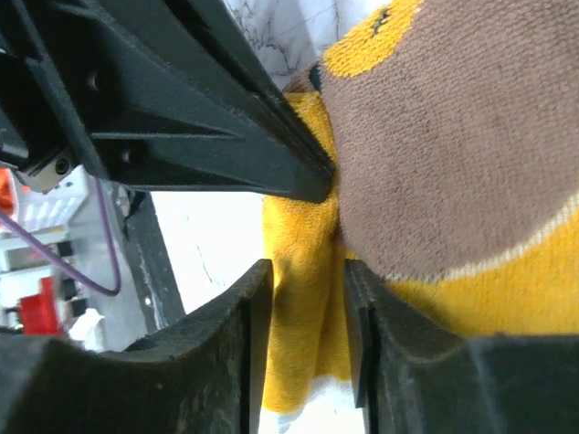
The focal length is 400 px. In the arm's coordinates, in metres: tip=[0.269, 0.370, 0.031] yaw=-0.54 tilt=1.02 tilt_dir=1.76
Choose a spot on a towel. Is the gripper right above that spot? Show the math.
Towel: pixel (524, 160)
Where the gripper would land: (310, 266)
Offset right in the picture: about 0.072 m
Offset up in the picture: about 0.041 m
Picture right, in the arm's axes = (cos(yaw), sin(yaw)) = (cos(-0.54), sin(-0.54)) = (0.858, -0.514)
Picture up, in the arm's axes = (-sin(yaw), cos(yaw)) = (0.514, 0.858)
Move = offset right * picture right + offset up * picture up = 0.072 * (0.858, -0.514) + 0.041 * (0.514, 0.858) = (0.083, -0.002) m
Goal = tip + move = (0.269, 0.370) + (0.083, -0.002) = (0.352, 0.368) m
Distance to move = sqrt(0.083^2 + (-0.002)^2) = 0.083 m
Lined up (within 0.02 m)? 0.083 >= 0.02, so no
